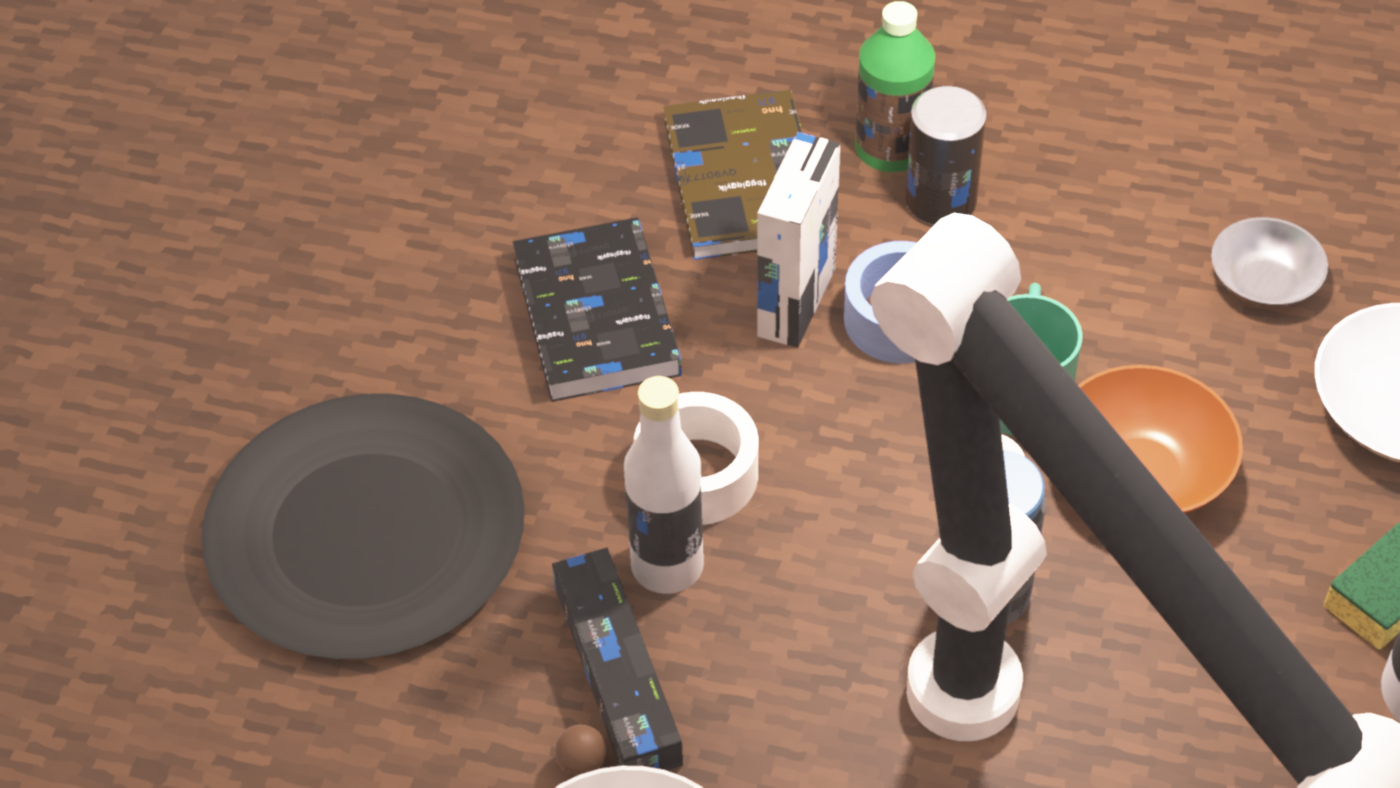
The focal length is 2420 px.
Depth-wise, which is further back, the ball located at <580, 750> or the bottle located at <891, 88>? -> The bottle.
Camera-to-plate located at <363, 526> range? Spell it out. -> Two hundred three centimetres.
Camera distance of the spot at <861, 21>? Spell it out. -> Two hundred forty centimetres.
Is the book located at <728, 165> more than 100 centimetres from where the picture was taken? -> Yes.
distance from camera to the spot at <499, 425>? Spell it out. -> Two hundred ten centimetres.
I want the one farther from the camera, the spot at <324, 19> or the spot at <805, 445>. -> The spot at <324, 19>.
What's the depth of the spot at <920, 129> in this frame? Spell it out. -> Two hundred fourteen centimetres.
